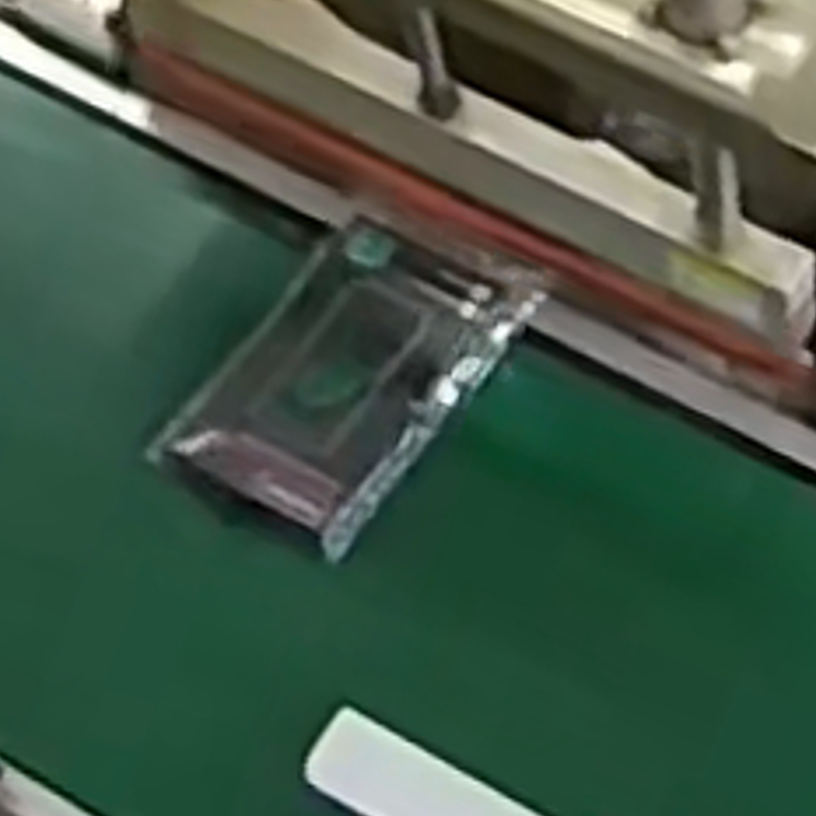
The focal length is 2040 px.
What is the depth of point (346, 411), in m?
0.84
